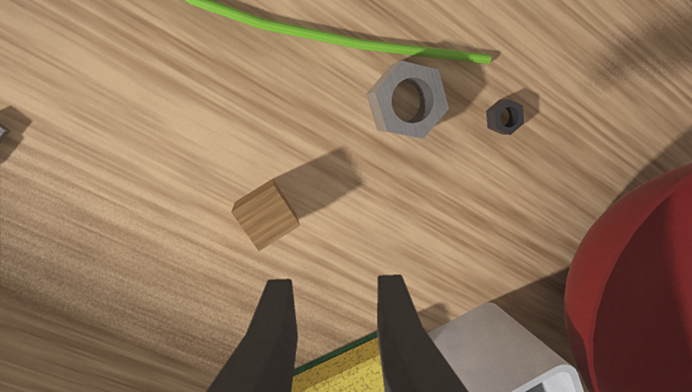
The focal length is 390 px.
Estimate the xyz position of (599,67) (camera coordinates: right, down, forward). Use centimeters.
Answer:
(16.7, -8.5, 26.0)

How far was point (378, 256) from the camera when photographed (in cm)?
25.5

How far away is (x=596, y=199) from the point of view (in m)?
0.279

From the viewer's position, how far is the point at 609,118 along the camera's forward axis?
26.9cm

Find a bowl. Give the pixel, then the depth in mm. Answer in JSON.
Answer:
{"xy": [636, 291], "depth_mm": 297}

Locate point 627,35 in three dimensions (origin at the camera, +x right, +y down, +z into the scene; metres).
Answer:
(0.185, -0.106, 0.260)

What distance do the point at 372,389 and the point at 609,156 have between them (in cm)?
22.4

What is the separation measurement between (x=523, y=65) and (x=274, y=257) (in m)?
0.197

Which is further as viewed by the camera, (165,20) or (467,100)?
(467,100)

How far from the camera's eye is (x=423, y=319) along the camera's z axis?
0.888 ft

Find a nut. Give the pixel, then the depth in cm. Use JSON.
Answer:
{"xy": [427, 94], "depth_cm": 22.8}

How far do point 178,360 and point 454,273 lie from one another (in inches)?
7.30

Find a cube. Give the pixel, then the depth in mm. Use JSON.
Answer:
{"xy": [265, 215], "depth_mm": 209}

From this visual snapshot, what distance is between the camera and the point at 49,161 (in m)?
0.208

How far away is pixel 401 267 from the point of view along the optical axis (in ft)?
0.852

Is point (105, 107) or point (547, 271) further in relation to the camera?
point (547, 271)

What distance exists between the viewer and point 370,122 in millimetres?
237

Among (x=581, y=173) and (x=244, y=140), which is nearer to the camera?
(x=244, y=140)

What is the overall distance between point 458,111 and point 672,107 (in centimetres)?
16.3

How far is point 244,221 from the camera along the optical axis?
0.682ft
